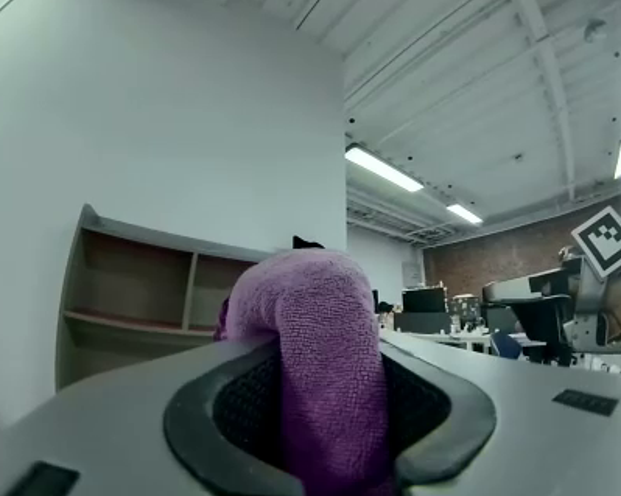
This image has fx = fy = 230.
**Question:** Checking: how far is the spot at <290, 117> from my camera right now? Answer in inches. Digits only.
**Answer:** 41.9

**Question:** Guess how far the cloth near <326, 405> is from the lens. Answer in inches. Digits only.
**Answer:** 3.5

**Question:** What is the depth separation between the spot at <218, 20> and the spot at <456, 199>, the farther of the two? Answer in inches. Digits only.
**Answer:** 110.3

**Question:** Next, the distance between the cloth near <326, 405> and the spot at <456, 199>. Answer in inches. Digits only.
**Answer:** 178.9

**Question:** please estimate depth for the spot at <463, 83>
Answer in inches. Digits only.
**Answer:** 60.0

